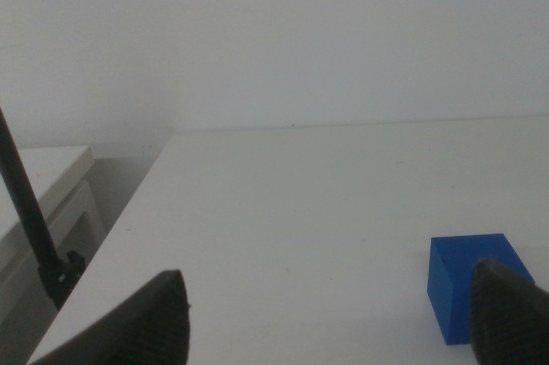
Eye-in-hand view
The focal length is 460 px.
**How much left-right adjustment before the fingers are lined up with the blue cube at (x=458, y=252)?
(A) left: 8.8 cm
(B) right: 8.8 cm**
(B)

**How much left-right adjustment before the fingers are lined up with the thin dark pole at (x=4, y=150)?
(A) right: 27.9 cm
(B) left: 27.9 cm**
(B)

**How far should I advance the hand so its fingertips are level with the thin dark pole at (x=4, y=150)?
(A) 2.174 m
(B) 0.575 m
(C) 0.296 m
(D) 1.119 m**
(C)

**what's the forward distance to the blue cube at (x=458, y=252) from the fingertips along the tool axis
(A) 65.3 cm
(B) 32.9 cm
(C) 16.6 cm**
(C)

